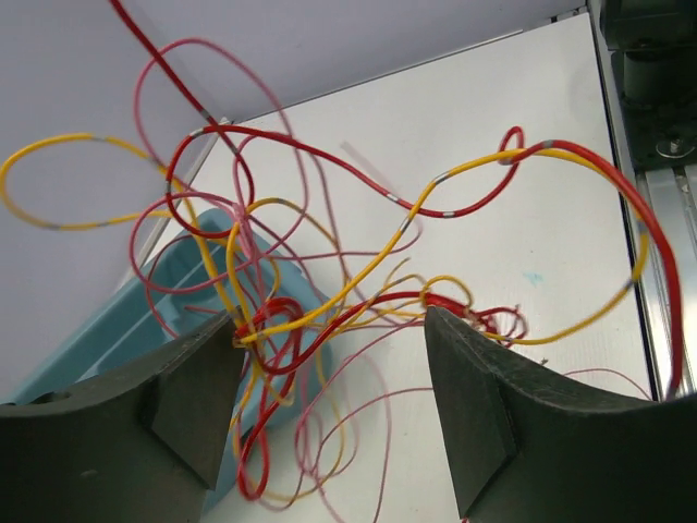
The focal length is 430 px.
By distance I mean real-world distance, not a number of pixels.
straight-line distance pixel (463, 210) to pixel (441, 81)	30 cm
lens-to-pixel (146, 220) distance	79 cm
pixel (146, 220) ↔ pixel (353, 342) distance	55 cm
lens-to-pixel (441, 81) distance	65 cm
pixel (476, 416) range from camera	9 cm
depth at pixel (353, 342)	44 cm
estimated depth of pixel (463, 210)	46 cm
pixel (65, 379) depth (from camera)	51 cm
